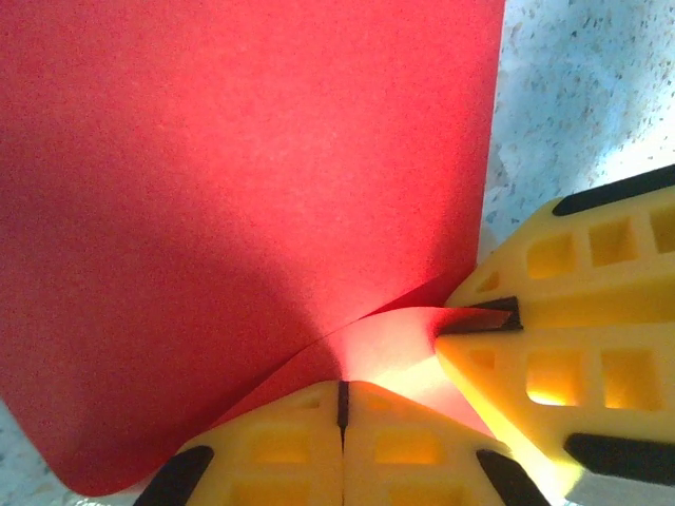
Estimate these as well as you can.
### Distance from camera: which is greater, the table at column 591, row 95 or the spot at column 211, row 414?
The table at column 591, row 95.

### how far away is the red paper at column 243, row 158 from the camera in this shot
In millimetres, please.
63 mm.

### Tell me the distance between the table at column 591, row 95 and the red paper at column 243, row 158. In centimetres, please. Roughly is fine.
11 cm.

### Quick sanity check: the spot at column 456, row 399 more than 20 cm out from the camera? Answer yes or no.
No.

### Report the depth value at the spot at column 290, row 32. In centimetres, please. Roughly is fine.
6 cm.

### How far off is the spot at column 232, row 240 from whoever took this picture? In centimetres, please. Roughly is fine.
7 cm.

